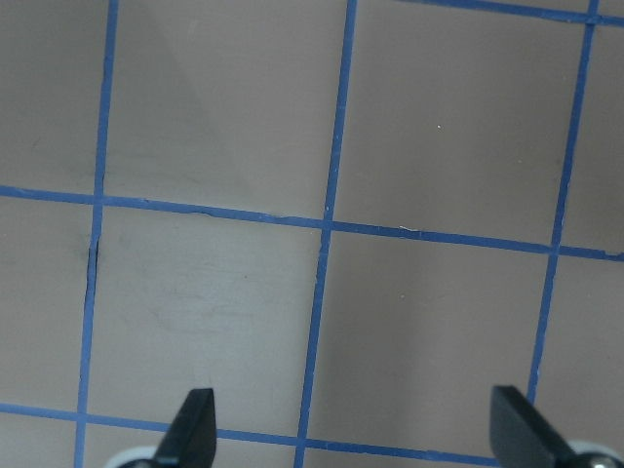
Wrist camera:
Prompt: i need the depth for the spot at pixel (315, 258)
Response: 0.476 m

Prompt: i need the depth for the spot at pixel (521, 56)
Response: 0.459 m

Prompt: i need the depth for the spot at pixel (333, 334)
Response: 0.482 m

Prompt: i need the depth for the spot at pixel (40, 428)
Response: 0.492 m

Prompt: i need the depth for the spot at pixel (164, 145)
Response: 0.468 m

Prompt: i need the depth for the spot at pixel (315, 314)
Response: 0.481 m

